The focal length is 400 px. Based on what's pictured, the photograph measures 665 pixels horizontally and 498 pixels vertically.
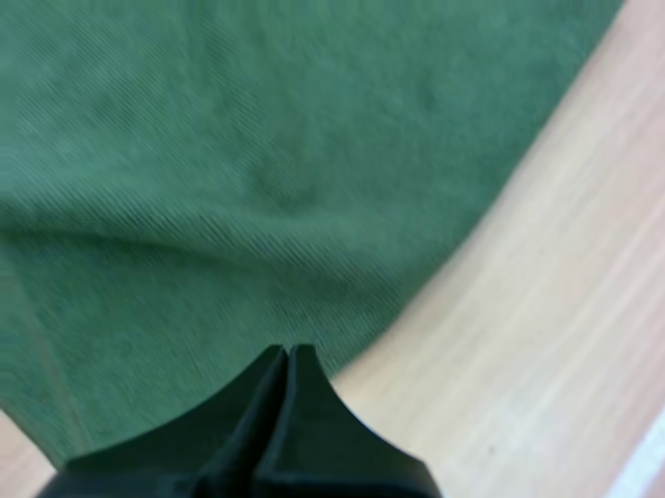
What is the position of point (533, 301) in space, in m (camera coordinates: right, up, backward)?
(0.092, -0.023, -0.188)

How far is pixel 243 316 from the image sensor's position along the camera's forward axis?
0.170m

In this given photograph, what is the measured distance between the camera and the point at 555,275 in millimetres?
189

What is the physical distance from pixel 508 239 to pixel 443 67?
9.1 centimetres

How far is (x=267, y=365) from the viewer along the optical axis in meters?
0.097

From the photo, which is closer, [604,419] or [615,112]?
[604,419]

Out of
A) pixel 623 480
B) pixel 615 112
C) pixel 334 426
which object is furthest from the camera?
pixel 615 112

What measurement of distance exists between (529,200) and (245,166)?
136mm

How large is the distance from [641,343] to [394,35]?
7.46 inches

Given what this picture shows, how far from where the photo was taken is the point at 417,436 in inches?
7.04

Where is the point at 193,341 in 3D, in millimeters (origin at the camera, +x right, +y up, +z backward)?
(-62, -39, -174)

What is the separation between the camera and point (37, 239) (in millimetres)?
180

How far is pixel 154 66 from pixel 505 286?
7.80 inches

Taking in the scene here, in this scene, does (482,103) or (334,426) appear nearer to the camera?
(334,426)

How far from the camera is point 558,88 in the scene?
0.196m

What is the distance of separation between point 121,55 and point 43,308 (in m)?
0.126

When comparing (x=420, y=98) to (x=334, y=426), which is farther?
(x=420, y=98)

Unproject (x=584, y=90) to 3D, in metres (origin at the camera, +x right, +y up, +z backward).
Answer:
(0.125, 0.082, -0.202)

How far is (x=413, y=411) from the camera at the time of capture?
0.180 m

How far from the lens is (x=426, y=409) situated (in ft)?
0.592

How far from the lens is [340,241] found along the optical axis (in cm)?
15.9

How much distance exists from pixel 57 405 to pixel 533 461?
0.701ft

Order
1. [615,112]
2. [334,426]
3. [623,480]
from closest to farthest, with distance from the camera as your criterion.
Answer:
1. [334,426]
2. [623,480]
3. [615,112]
